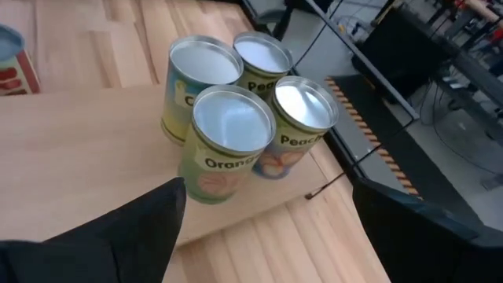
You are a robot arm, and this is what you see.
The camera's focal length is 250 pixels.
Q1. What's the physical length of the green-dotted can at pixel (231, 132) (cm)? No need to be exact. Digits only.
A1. 11

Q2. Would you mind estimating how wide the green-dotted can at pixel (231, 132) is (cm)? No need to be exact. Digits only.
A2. 6

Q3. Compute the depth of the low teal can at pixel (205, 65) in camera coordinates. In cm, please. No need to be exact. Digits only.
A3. 23

